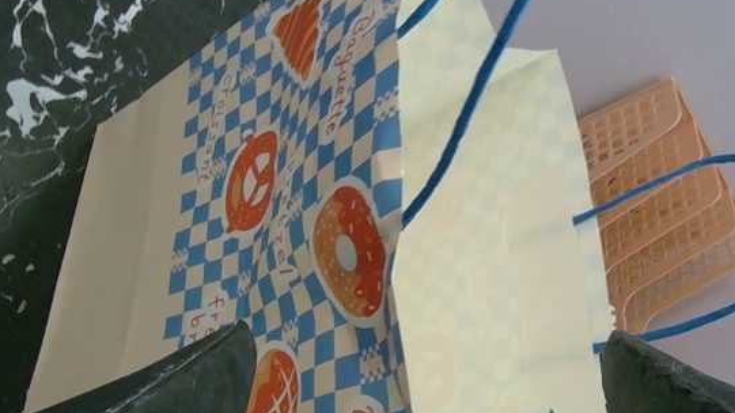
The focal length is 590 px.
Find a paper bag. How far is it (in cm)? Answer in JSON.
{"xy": [261, 166], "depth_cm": 24.5}
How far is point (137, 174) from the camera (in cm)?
31.2
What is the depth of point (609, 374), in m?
0.14
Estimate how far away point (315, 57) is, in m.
0.23
